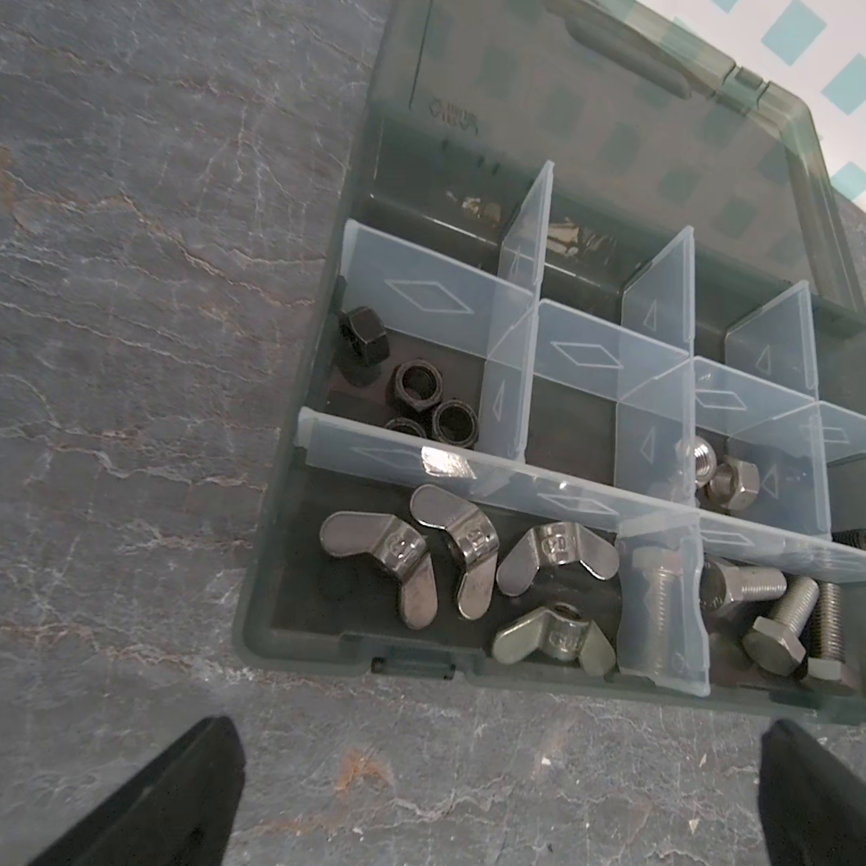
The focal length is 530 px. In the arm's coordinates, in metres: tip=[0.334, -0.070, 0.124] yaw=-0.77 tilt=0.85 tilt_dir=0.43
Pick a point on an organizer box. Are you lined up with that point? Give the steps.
Organizer box: at (253, 617)
Spot straight below the gripper: (370, 694)
Gap right in the image ≈ -0.043 m
Gap up in the image ≈ 0.024 m
Image right, in the arm's axes = (cos(yaw), sin(yaw)) = (cos(-0.77), sin(-0.77)) = (0.718, -0.696)
Image up, in the arm's axes = (-sin(yaw), cos(yaw)) = (0.696, 0.718)
Move = gap right * image right + gap up * image up = -0.043 * (0.718, -0.696) + 0.024 * (0.696, 0.718) = (-0.014, 0.047) m
New position = tip + move = (0.334, -0.070) + (-0.014, 0.047) = (0.320, -0.023) m
Distance to move = sqrt((-0.014)^2 + 0.047^2) = 0.049 m
Lined up (within 0.02 m)? 0.049 >= 0.02, so no
